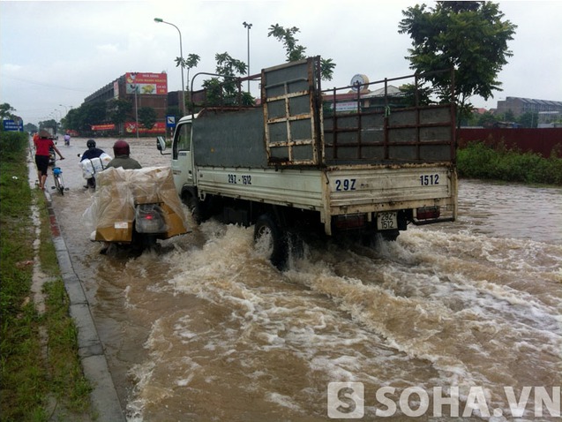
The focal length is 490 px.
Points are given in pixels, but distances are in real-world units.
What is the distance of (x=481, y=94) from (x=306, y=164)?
14764 mm

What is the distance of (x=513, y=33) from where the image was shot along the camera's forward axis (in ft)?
55.6

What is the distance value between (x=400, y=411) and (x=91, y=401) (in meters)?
2.03

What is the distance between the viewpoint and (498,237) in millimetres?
8426

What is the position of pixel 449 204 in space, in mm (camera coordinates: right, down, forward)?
(2260, -89, 6521)

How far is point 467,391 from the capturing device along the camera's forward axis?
3.37 meters

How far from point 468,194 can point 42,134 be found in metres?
12.0

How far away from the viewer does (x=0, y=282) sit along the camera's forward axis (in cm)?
519

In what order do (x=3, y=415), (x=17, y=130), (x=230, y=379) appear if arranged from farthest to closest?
(x=17, y=130) > (x=230, y=379) > (x=3, y=415)

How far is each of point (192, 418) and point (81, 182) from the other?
48.2 feet

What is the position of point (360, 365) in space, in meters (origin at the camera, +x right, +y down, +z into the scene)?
(0.62, 1.20, 3.78)

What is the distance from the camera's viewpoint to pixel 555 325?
14.7 ft

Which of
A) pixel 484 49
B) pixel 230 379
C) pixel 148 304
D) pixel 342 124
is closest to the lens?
pixel 230 379

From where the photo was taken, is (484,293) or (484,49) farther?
(484,49)

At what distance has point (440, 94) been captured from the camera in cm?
1443

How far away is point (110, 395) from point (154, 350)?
831 millimetres

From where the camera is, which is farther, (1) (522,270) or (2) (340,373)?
(1) (522,270)

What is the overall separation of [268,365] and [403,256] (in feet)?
12.6

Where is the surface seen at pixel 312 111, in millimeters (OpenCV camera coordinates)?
(353, -1104, 5410)

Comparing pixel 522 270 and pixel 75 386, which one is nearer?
pixel 75 386

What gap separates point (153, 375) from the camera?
145 inches

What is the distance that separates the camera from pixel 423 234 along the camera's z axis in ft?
27.6

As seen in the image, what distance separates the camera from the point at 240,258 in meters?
6.75
